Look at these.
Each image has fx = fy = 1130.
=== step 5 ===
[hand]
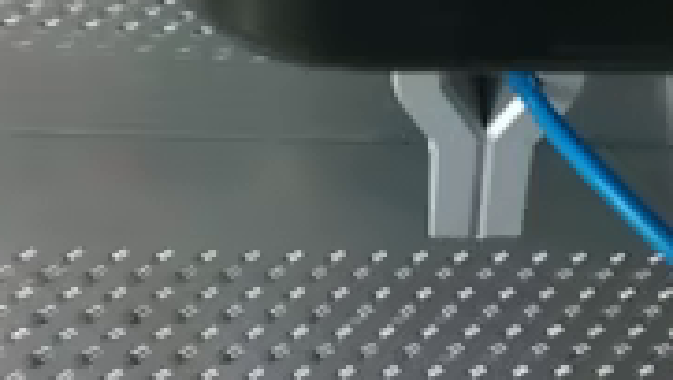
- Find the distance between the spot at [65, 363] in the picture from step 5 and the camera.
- 49.2 centimetres
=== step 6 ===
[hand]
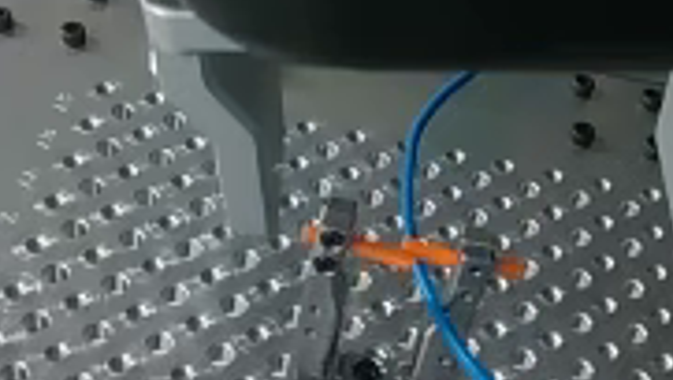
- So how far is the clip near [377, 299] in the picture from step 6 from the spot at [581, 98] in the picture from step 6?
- 14.6 centimetres
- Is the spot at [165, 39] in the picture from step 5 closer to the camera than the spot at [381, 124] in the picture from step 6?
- No
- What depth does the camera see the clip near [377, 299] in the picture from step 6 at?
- 39.4 centimetres
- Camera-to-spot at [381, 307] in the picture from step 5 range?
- 52.3 centimetres
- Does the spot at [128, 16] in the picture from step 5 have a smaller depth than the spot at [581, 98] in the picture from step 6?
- No
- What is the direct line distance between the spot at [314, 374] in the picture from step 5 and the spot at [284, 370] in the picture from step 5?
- 1.3 centimetres
